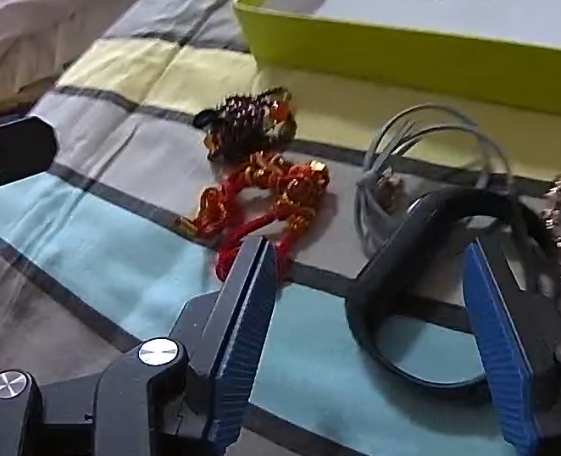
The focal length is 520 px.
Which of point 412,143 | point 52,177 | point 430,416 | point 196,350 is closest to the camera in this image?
point 196,350

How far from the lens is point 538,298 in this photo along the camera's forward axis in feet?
0.292

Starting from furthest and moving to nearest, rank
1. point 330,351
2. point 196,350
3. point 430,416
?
point 330,351 > point 430,416 > point 196,350

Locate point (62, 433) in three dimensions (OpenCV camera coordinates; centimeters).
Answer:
(-3.6, 3.5, 7.6)

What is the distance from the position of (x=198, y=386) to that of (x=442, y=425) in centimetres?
7.7

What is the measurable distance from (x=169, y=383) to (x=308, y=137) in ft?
0.480

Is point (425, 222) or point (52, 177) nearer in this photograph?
point (425, 222)

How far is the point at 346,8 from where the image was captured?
0.251 m

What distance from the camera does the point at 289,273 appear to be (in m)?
0.178

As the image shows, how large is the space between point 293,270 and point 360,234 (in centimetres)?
2.6

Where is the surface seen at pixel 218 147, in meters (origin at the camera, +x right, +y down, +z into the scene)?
(-0.026, -0.032, 0.211)

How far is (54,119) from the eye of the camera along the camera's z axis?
0.291 metres

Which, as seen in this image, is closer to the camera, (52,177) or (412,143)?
(412,143)

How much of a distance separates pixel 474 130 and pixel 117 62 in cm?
22.2

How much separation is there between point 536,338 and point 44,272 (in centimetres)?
20.3

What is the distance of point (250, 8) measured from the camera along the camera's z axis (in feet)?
0.729

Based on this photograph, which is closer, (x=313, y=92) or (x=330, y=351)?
(x=330, y=351)

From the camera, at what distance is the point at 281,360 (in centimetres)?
15.9

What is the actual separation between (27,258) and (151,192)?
0.235 ft

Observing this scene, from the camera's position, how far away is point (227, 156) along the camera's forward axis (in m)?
0.212

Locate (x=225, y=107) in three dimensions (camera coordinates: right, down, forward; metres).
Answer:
(-0.023, -0.049, 0.213)

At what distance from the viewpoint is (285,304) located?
0.171 m

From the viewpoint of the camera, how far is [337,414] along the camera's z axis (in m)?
0.143
